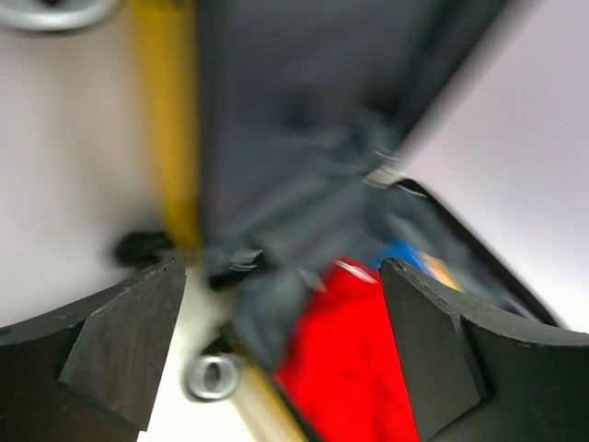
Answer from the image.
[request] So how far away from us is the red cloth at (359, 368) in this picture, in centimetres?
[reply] about 42.2 centimetres
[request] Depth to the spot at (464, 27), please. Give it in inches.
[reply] about 16.7 inches
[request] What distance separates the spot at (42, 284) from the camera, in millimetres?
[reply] about 385 millimetres
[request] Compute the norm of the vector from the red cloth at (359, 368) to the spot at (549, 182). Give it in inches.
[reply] about 18.3 inches
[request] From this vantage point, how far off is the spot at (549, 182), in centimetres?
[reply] about 60.2 centimetres
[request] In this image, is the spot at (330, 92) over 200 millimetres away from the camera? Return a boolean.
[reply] true
